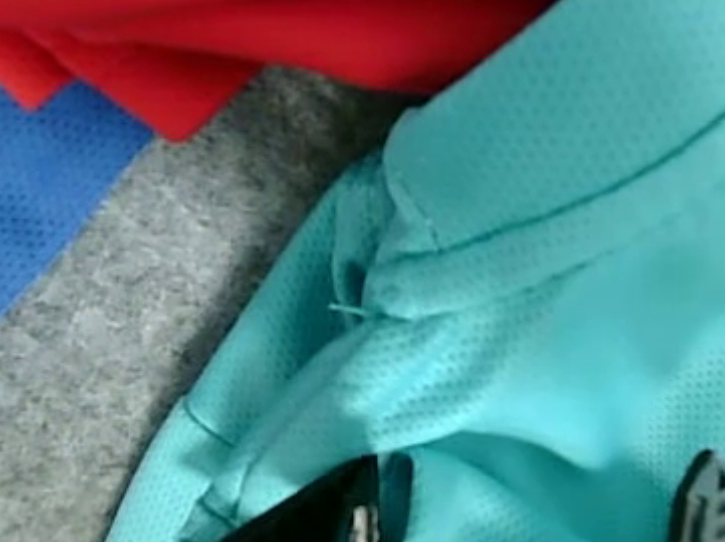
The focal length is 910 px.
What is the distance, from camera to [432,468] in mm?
124

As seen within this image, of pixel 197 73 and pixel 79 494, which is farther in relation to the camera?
pixel 79 494

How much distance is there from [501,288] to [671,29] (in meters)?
0.035

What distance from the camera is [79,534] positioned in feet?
0.485

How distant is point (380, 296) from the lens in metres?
0.115

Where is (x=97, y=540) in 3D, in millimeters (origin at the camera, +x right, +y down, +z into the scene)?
(-43, 44, 148)

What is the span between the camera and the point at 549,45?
0.100 meters

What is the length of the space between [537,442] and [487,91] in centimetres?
4.9

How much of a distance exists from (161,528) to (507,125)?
8.4cm

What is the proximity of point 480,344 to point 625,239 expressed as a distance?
0.87 inches

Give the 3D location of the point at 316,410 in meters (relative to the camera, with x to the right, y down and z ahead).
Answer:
(-0.006, 0.019, 0.122)

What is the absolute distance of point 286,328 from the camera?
0.432 feet

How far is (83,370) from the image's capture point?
13.9 cm

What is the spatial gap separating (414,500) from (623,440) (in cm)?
3.0

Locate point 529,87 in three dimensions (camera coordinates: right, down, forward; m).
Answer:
(0.018, -0.020, 0.102)

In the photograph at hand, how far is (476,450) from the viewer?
0.411 feet

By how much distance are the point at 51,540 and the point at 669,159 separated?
4.40 inches

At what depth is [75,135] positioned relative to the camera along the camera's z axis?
0.397 feet

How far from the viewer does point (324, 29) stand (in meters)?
0.093

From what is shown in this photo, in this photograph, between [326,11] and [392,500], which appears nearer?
[326,11]
